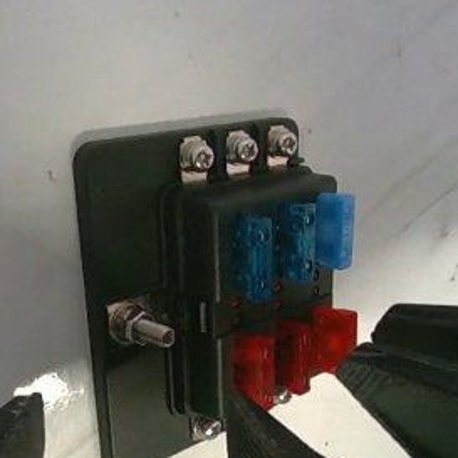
The span of the red fuse seen at (333,324) from edge to edge is 1.1 centimeters.
The real-world length of the red fuse seen at (333,324) comes to approximately 1.6 centimeters.
